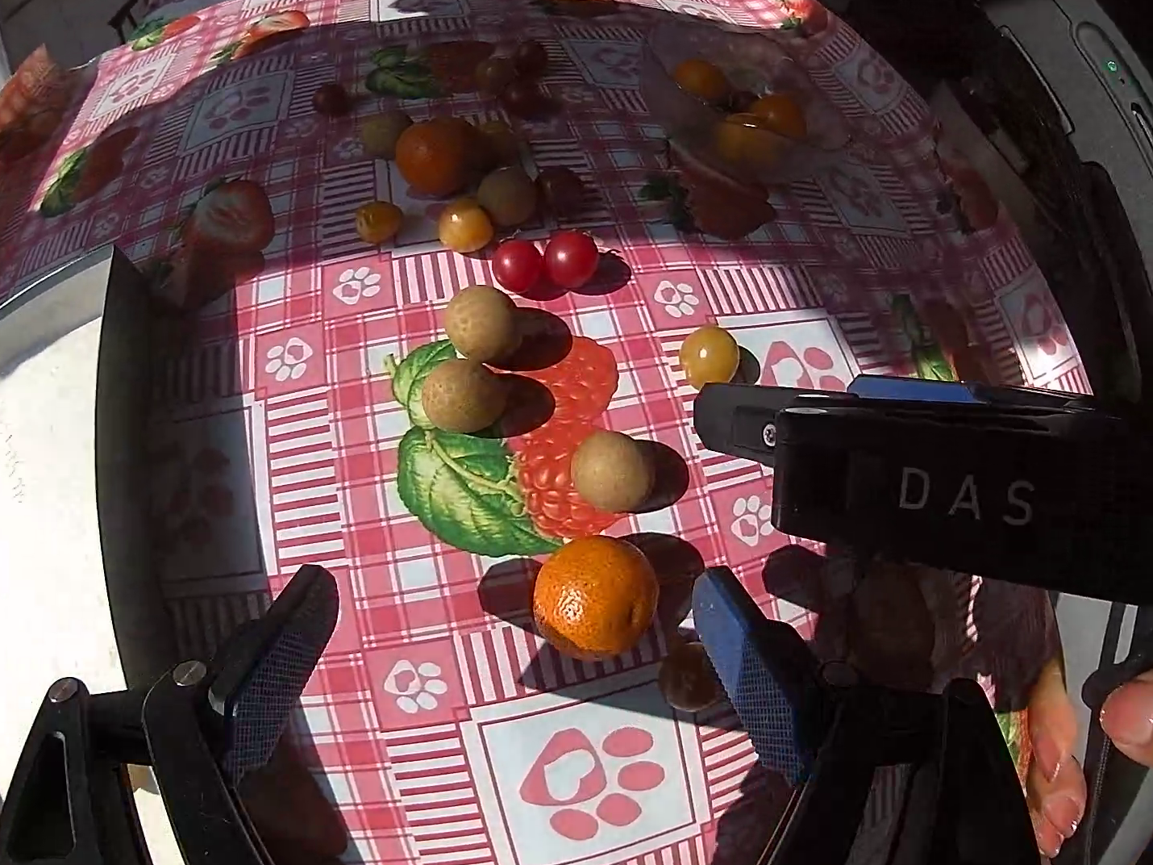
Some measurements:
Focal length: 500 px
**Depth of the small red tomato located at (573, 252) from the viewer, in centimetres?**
The small red tomato located at (573, 252) sits about 17.9 cm away.

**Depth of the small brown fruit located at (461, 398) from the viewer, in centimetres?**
The small brown fruit located at (461, 398) sits about 15.1 cm away.

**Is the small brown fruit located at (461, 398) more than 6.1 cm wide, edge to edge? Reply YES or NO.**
NO

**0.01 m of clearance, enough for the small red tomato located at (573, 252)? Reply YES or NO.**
NO

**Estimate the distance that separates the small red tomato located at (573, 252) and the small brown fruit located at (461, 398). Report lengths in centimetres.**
Straight line: 7.4 cm.

